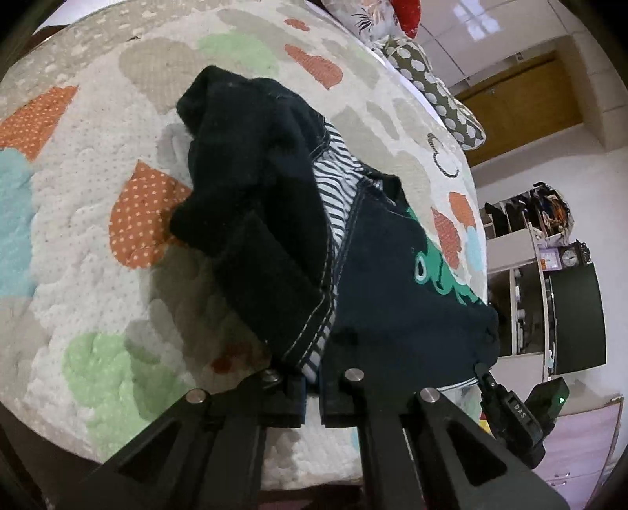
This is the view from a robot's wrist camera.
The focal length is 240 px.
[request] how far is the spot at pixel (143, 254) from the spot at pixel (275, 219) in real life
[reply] Around 7 cm
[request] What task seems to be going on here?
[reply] The gripper seems to be handling or folding dark clothing on a bed.
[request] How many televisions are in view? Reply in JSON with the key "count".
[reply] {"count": 1}
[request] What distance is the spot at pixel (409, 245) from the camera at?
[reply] Around 20 cm
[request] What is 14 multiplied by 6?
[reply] 14 multiplied by 6 is 84.
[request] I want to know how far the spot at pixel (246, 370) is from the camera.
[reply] Around 12 cm
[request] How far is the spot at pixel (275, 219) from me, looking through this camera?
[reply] Around 10 cm
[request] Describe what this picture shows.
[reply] A black gripper is over a bed with a patterned quilt where dark clothing with a striped lining lies, with pillows, shelves and a screen in the background.
